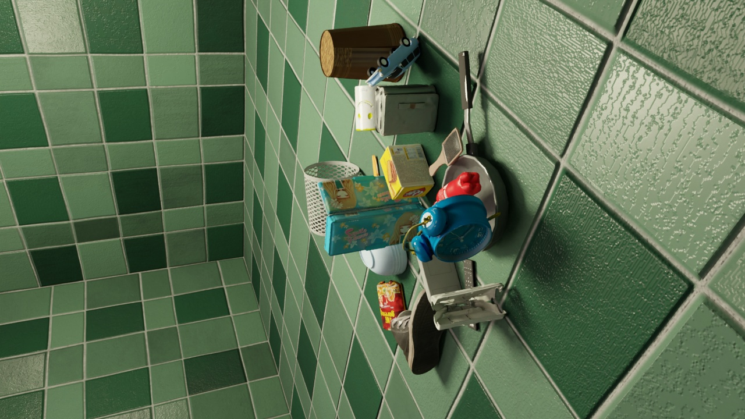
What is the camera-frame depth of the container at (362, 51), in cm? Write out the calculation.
Opposite edges: (319, 45), (406, 36)
True size parallel to the image plane ≈ 19.6 cm
Size in pixels = sqrt((406 - 319)^2 + (45 - 36)^2) = 87 px
Focal length ≈ 530 px
Depth = focal length * true size / size in pixels = 530 * 19.6 / 87 = 119.4 cm
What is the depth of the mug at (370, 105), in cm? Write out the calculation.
Opposite edges: (368, 84), (368, 130)
True size parallel to the image plane ≈ 11.1 cm
Size in pixels = 130 - 84 = 46 px
Depth = focal length * true size / size in pixels = 530 * 11.1 / 46 = 127.9 cm
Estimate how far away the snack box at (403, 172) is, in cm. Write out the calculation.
Opposite edges: (397, 145), (415, 197)
True size parallel to the image plane ≈ 12.0 cm
Size in pixels = sqrt((415 - 397)^2 + (197 - 145)^2) = 55 px
Depth = focal length * true size / size in pixels = 530 * 12.0 / 55 = 115.6 cm
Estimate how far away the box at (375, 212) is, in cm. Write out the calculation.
Opposite edges: (325, 208), (425, 208)
True size parallel to the image plane ≈ 22.0 cm
Size in pixels = 425 - 325 = 100 px
Depth = focal length * true size / size in pixels = 530 * 22.0 / 100 = 116.6 cm
